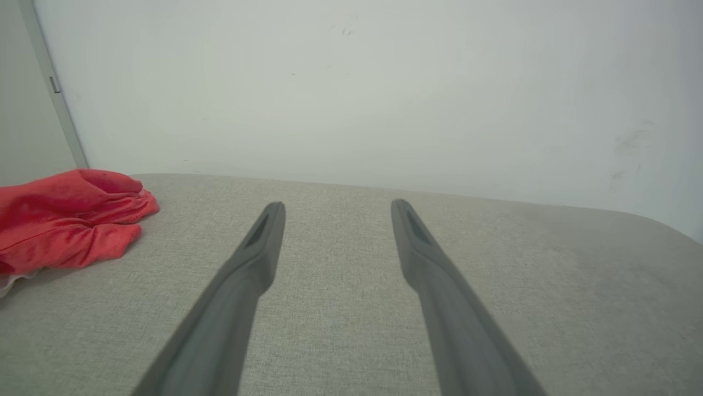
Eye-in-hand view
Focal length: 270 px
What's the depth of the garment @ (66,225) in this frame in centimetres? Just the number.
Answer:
26.1
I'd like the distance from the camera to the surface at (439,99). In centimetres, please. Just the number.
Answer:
61.0
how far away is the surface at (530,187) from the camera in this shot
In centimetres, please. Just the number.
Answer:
71.6
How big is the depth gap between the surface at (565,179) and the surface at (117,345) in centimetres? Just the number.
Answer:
50.5
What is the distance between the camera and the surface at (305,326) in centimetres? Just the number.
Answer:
23.1
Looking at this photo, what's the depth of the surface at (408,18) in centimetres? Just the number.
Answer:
53.9
